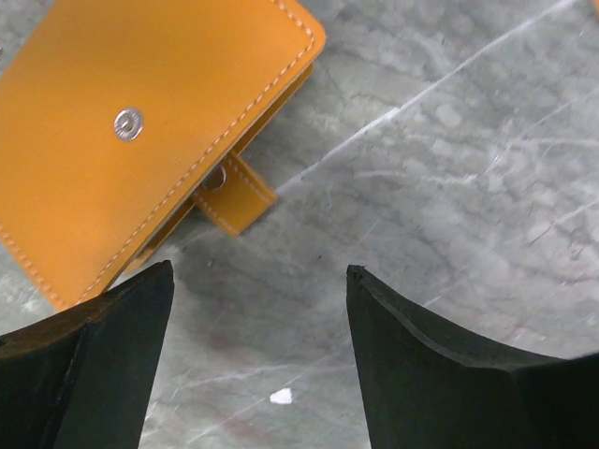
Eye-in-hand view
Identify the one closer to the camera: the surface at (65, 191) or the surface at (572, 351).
The surface at (65, 191).
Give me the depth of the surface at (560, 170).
16.3cm.
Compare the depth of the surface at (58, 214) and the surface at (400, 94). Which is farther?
The surface at (400, 94).
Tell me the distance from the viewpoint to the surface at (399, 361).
8.7cm.
